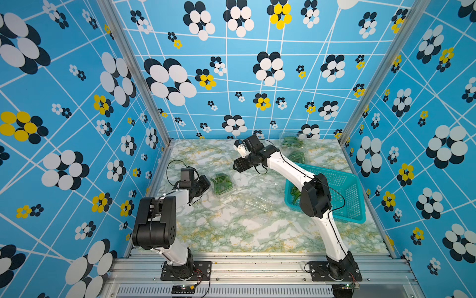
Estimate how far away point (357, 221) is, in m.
0.78
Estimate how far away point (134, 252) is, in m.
0.82
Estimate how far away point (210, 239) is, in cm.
83.5
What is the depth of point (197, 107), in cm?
107.7
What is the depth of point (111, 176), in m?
0.75
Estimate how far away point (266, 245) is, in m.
0.82
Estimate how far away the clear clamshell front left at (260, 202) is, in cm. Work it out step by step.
Opposite edges: (246, 196), (274, 209)
Real size ≈ 15.8 cm
Size in pixels = √((274 − 246)² + (209 − 196)²) = 31 px
Focal length ≈ 180 px
Depth = focal length × real size ÷ size in pixels = 180 × 15.8 ÷ 31 = 91.7 cm
